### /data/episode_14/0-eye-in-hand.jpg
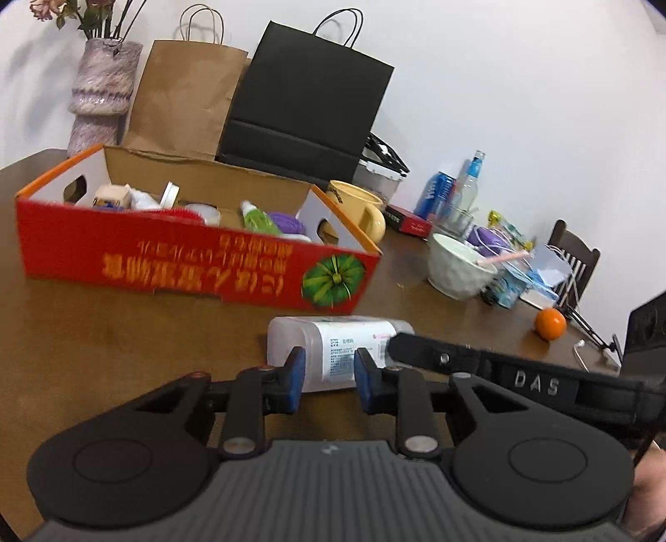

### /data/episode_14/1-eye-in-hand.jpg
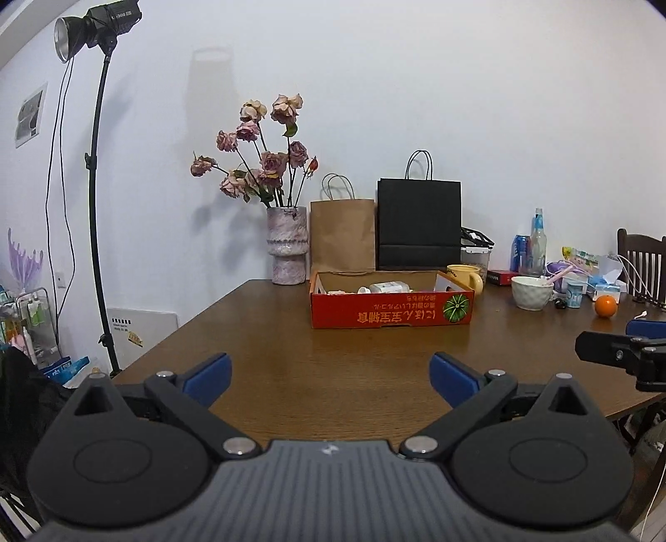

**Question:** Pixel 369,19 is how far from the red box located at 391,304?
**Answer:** Roughly 1041 mm.

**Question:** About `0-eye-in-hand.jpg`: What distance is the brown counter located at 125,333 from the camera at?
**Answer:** Roughly 179 mm.

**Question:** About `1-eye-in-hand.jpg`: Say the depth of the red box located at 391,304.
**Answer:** Roughly 574 mm.

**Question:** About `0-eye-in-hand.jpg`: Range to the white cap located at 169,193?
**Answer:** Roughly 331 mm.

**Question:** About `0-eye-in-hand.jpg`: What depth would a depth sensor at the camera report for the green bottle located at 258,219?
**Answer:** Roughly 376 mm.

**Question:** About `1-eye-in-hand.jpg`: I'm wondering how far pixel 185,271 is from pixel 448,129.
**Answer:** Roughly 1084 mm.

